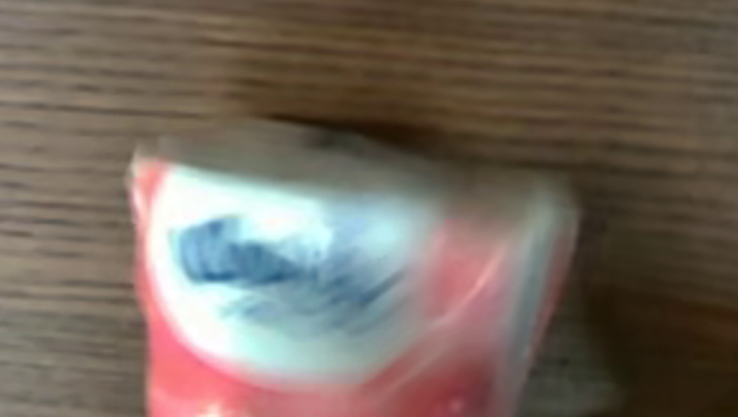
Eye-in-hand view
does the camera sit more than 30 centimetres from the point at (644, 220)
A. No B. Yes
A.
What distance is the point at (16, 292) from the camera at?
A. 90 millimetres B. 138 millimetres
B.
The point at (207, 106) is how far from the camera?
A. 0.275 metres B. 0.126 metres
B.
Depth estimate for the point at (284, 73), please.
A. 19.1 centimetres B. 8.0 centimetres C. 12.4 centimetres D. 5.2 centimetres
C.
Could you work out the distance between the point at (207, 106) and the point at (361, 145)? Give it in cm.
2.5 centimetres
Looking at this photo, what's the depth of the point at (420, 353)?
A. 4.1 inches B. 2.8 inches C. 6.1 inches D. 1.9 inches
A.
